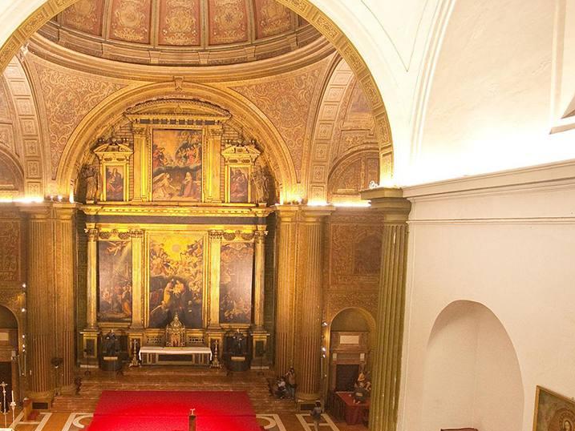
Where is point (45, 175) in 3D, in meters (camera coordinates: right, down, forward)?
(-8.50, -1.43, 16.98)

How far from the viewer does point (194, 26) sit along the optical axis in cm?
1775

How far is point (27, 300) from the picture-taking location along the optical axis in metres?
16.8

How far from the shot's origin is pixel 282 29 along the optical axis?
17.4 metres

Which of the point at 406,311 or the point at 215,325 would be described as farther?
the point at 215,325

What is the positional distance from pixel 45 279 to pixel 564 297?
1577 centimetres

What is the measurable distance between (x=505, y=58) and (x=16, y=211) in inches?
614

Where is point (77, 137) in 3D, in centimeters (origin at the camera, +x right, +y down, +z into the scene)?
(-741, -277, 1734)

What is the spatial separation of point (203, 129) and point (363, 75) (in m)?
11.9

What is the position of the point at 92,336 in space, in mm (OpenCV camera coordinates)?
(-7807, 4857, 19122)

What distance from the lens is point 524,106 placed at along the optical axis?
698cm

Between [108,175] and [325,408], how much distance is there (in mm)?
12240

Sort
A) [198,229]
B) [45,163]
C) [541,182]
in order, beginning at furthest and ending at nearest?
[198,229] → [45,163] → [541,182]

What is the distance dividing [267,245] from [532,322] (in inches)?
616

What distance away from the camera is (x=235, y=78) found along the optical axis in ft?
59.7

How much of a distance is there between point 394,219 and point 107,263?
45.4 feet

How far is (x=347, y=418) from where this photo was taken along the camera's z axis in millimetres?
17445

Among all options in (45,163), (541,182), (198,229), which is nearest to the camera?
(541,182)

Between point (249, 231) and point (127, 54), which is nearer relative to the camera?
point (127, 54)

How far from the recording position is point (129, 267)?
1980 cm

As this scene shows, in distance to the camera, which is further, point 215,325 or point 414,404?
point 215,325

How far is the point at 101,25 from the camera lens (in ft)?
54.5

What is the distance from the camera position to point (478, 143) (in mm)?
7877
